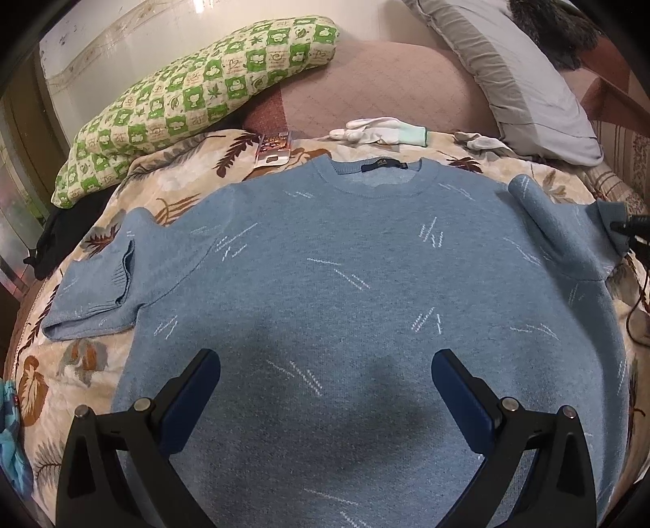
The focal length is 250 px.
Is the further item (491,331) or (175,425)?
(491,331)

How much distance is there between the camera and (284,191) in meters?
0.286

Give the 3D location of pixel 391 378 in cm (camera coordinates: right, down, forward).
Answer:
(4.4, 6.6, 15.3)

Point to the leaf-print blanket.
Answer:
(53, 378)

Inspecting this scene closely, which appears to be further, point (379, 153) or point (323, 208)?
point (379, 153)

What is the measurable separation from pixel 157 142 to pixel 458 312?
52.5cm

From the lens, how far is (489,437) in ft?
0.174

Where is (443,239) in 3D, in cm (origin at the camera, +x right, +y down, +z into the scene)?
(11.9, -4.0, 22.7)

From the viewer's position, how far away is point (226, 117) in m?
0.393

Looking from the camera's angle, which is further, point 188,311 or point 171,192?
point 171,192

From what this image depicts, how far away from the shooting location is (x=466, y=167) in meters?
0.315

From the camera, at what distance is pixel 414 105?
37.7 cm

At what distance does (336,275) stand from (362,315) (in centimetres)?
4.3

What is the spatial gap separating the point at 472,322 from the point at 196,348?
22.0cm

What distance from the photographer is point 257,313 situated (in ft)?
0.627

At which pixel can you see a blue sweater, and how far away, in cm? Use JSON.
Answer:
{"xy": [345, 284], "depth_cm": 20.3}

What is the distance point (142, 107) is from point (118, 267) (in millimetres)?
312

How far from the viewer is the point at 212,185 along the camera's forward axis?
33.7cm

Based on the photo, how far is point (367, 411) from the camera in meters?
0.139
